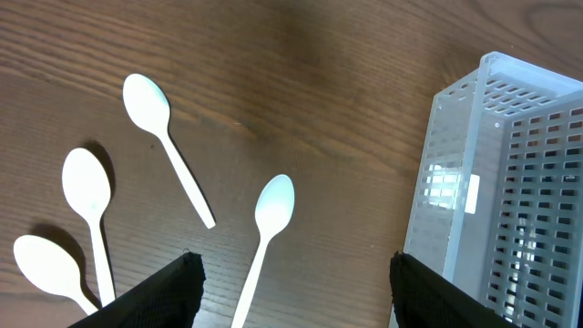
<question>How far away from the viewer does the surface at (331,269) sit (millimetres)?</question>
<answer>312 millimetres.</answer>
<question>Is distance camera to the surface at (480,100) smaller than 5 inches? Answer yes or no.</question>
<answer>No.</answer>
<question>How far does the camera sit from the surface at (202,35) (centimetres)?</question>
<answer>30.5 centimetres.</answer>
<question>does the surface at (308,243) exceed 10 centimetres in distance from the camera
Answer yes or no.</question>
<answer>Yes.</answer>
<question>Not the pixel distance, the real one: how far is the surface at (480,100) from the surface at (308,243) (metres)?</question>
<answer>0.211 metres.</answer>
